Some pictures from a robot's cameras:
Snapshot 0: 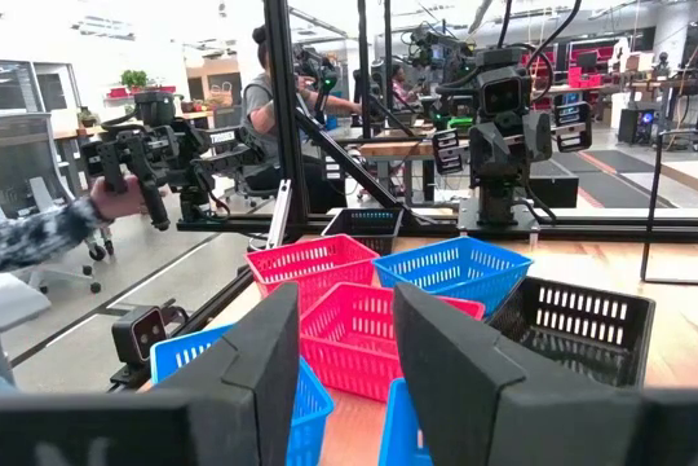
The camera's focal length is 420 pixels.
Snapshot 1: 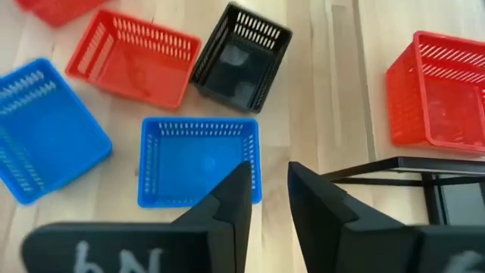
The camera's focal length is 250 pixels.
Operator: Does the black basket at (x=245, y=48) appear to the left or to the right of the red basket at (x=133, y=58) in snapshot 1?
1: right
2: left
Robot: 1
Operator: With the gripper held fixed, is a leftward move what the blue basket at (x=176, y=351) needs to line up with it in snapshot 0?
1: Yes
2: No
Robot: 2
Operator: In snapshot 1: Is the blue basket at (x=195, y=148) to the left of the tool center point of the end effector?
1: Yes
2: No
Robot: 1
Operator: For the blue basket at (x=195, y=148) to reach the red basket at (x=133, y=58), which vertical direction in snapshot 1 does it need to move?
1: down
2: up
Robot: 2
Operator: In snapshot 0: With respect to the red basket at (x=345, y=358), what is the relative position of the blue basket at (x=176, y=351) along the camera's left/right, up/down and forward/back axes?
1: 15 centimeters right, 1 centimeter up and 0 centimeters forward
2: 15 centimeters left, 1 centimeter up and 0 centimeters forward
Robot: 2
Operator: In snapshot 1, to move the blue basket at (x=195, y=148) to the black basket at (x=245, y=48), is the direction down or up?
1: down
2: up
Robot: 2
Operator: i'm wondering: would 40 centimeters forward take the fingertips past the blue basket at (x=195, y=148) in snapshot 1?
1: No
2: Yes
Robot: 2
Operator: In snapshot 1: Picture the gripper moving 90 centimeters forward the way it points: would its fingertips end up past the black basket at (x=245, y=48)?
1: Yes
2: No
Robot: 1
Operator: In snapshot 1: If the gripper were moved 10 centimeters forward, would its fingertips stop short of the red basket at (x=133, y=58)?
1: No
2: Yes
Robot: 2
